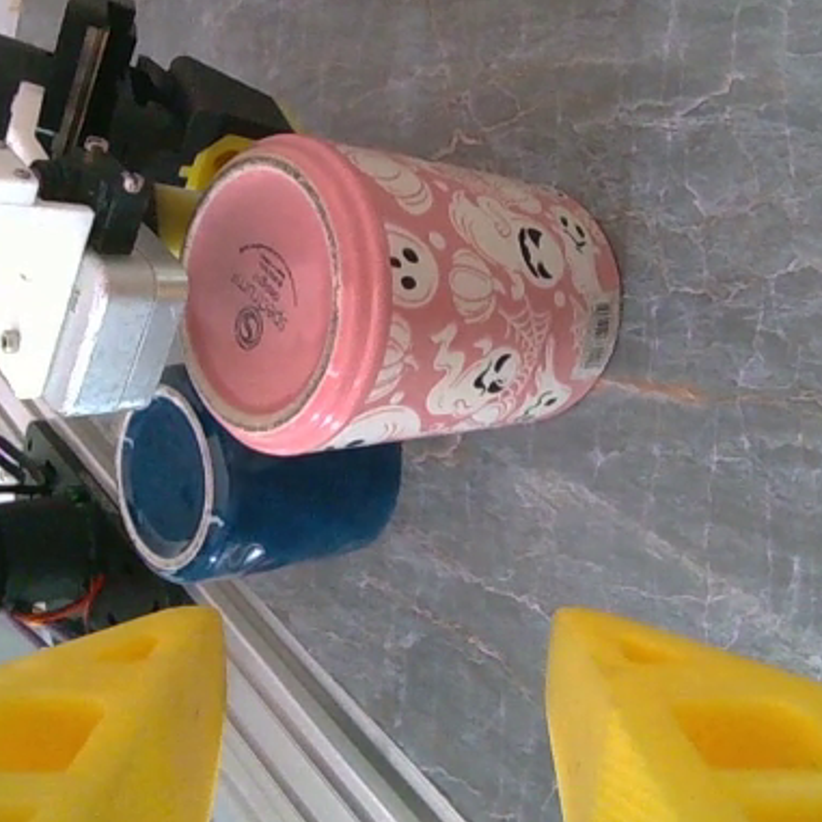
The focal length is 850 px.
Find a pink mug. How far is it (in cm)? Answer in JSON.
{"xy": [398, 324], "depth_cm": 20.4}
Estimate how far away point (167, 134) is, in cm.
26.3
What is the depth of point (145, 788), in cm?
6.5
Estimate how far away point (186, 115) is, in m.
0.260
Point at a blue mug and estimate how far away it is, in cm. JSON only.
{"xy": [259, 486], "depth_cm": 30.1}
